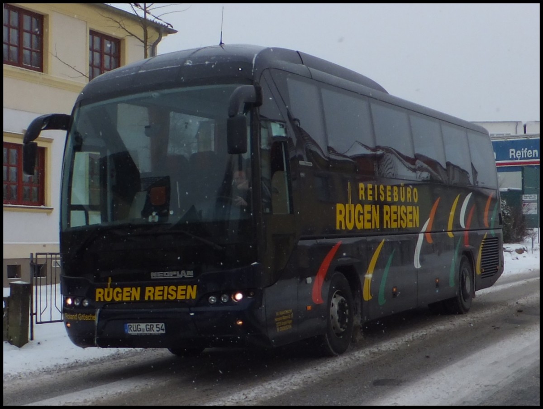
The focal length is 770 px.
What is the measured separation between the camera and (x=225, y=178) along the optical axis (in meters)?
7.65

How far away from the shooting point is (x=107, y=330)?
797cm

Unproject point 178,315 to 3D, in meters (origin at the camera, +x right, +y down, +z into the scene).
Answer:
(-0.93, 1.10, 7.62)

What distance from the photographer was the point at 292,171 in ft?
27.2

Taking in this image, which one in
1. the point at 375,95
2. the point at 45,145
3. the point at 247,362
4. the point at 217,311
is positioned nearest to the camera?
the point at 217,311

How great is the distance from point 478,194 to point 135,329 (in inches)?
350

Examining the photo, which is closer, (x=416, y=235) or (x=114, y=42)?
(x=416, y=235)

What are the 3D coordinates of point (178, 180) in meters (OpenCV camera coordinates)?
(-0.94, -0.24, 7.77)

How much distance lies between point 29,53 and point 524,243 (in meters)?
23.8

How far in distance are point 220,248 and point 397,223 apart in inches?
168

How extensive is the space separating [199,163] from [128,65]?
1952mm

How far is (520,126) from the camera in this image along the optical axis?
71.7 metres

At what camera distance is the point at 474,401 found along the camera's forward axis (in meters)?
6.62

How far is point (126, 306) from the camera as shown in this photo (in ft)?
26.0

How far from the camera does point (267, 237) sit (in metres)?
7.65

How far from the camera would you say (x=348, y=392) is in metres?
7.12

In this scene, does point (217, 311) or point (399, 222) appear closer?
point (217, 311)

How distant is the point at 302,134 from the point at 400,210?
3.12 m

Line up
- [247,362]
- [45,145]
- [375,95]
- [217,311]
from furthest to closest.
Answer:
[45,145]
[375,95]
[247,362]
[217,311]

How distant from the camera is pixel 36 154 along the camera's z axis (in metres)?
8.64

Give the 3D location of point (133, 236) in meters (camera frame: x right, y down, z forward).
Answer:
(-1.42, 0.33, 7.90)

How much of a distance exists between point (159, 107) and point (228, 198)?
1329mm

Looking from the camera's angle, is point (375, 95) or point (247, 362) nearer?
point (247, 362)
